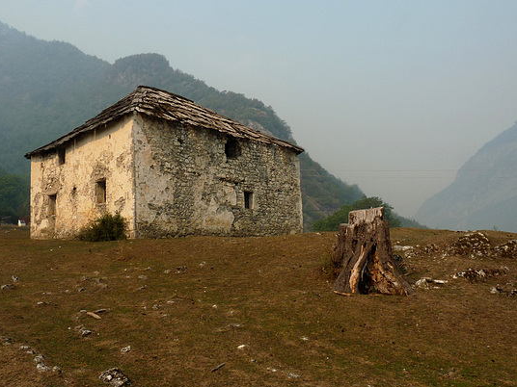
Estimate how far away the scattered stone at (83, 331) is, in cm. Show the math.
Edges: (75, 326), (89, 335)
Real size ≈ 20.1 cm
Size in pixels = √((89 - 75)² + (335 - 326)²) = 17 px
Focal length ≈ 350 px
Distance = focal length · real size / size in pixels = 350 · 20.1 / 17 = 413.8 cm
